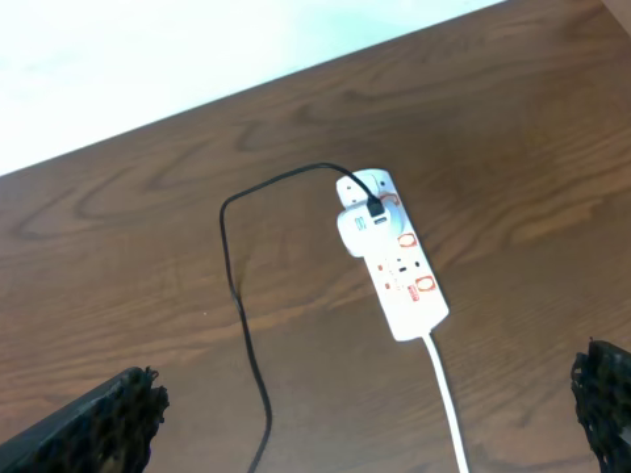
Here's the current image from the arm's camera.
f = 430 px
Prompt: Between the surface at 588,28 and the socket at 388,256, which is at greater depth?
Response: the surface at 588,28

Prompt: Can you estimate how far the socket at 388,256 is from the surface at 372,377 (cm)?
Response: 13.2 cm

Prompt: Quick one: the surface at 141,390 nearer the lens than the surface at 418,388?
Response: yes

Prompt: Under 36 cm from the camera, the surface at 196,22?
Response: no

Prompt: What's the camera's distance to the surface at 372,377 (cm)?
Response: 45.2 cm

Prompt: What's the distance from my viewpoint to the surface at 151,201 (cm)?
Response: 59.4 cm

